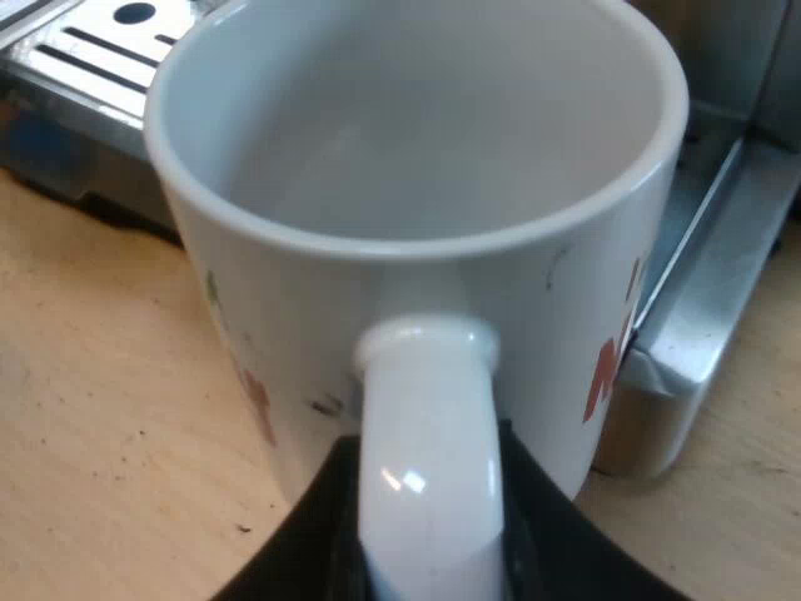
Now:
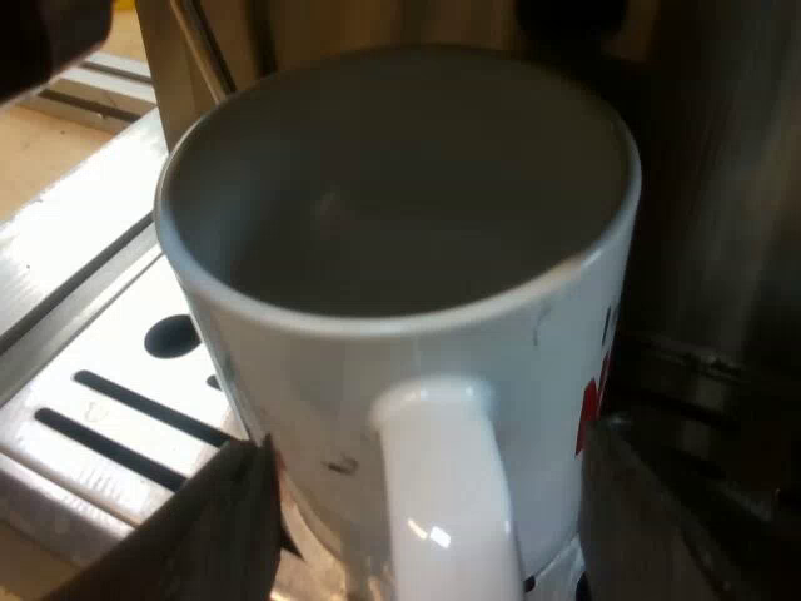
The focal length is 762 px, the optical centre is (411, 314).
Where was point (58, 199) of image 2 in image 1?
out of view
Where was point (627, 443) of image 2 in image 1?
on the gripper
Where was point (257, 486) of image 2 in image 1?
on the gripper
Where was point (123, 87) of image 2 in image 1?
out of view
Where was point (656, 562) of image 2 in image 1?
on the gripper
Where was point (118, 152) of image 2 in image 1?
out of view
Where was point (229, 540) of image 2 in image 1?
on the gripper
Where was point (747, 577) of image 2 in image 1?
on the gripper
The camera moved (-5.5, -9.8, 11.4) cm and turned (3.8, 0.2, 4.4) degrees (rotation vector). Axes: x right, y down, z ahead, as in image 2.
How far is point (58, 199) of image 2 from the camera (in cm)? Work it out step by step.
Match in image 1: out of view, so can't triangulate
Depth ≈ 30.6 cm
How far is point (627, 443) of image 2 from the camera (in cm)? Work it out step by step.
Match in image 1: it moves with the camera, so can't triangulate
Depth ≈ 10.2 cm
